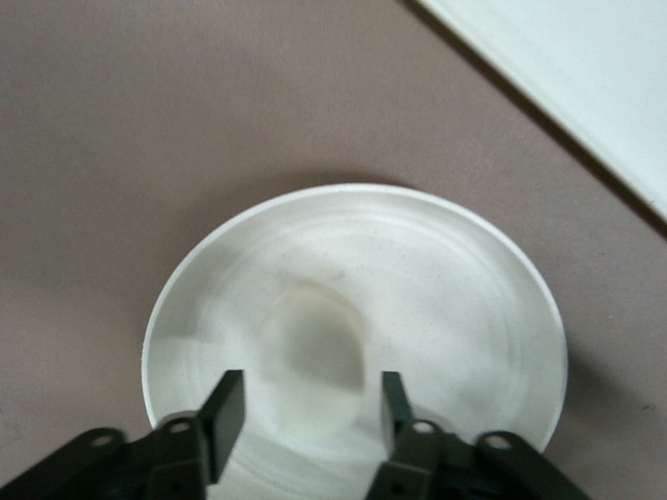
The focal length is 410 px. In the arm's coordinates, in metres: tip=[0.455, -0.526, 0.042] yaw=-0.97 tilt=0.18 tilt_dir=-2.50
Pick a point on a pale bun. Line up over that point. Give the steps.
Pale bun: at (314, 350)
Where the gripper would land: (315, 360)
Error right in the image ≈ 0.000 m
Error up in the image ≈ 0.005 m
Image right, in the arm's axes = (cos(yaw), sin(yaw)) = (cos(-0.97), sin(-0.97)) = (0.565, -0.825)
Image up, in the arm's axes = (-sin(yaw), cos(yaw)) = (0.825, 0.565)
Move = error right × image right + error up × image up = 0.000 × (0.565, -0.825) + 0.005 × (0.825, 0.565) = (0.004, 0.003) m
Target = tip + move = (0.455, -0.526) + (0.004, 0.003) = (0.459, -0.523) m
Distance to move = √(0.004² + 0.003²) = 0.005 m
Lined up before moving (within 0.02 m)? 0.005 < 0.02, so yes
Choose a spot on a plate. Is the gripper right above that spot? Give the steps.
Plate: at (469, 281)
Where the gripper would land: (315, 360)
Error right in the image ≈ 0.071 m
Error up in the image ≈ 0.042 m
Image right, in the arm's axes = (cos(yaw), sin(yaw)) = (cos(-0.97), sin(-0.97)) = (0.565, -0.825)
Image up, in the arm's axes = (-sin(yaw), cos(yaw)) = (0.825, 0.565)
Move = error right × image right + error up × image up = 0.071 × (0.565, -0.825) + 0.042 × (0.825, 0.565) = (0.075, -0.035) m
Target = tip + move = (0.455, -0.526) + (0.075, -0.035) = (0.530, -0.561) m
Distance to move = √(0.075² + (-0.035)²) = 0.083 m
Lined up (within 0.02 m)? 0.083 ≥ 0.02, so no
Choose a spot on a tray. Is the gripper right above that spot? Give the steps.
Tray: at (584, 82)
Where the gripper would land: (315, 360)
Error right in the image ≈ 0.116 m
Error up in the image ≈ 0.125 m
Image right, in the arm's axes = (cos(yaw), sin(yaw)) = (cos(-0.97), sin(-0.97)) = (0.565, -0.825)
Image up, in the arm's axes = (-sin(yaw), cos(yaw)) = (0.825, 0.565)
Move = error right × image right + error up × image up = 0.116 × (0.565, -0.825) + 0.125 × (0.825, 0.565) = (0.169, -0.025) m
Target = tip + move = (0.455, -0.526) + (0.169, -0.025) = (0.624, -0.551) m
Distance to move = √(0.169² + (-0.025)²) = 0.171 m
Lined up (within 0.02 m)? 0.171 ≥ 0.02, so no
